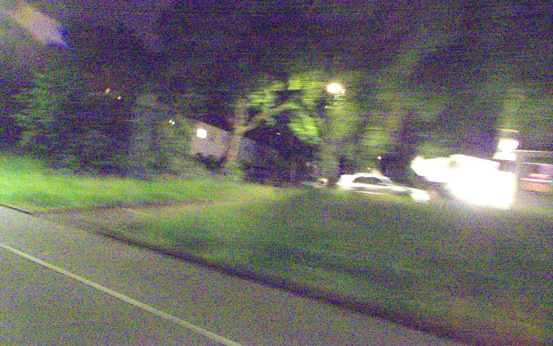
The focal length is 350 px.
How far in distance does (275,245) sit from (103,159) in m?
12.0

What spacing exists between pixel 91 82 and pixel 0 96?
17.0 meters

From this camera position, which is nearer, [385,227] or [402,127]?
[385,227]

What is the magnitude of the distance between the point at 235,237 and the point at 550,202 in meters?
16.3

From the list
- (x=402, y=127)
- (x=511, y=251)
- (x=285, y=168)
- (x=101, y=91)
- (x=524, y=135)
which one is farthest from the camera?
(x=285, y=168)

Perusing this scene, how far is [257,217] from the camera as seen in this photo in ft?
25.6

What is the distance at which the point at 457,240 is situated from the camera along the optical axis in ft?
20.4

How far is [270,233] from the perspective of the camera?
23.0 feet

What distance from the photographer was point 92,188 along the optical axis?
38.4 feet

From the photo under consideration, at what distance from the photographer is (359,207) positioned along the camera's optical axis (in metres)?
8.92

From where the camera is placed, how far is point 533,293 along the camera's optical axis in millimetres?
4598

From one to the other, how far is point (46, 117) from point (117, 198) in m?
7.95

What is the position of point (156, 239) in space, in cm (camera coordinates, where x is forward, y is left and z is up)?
(650, 230, -123)

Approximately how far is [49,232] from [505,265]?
8.11m

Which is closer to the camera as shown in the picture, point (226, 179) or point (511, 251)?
point (511, 251)

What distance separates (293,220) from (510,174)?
14.4 m

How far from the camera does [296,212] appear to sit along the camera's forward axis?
7.67m

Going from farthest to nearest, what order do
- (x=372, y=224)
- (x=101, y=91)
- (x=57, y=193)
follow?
(x=101, y=91), (x=57, y=193), (x=372, y=224)

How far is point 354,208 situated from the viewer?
9.16m

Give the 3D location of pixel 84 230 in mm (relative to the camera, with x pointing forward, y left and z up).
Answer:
(7300, 4164, -1205)

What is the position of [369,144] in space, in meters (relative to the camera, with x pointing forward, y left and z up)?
(14.58, -3.79, 1.11)

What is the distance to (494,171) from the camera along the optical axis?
20437 mm

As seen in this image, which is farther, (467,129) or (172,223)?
(467,129)
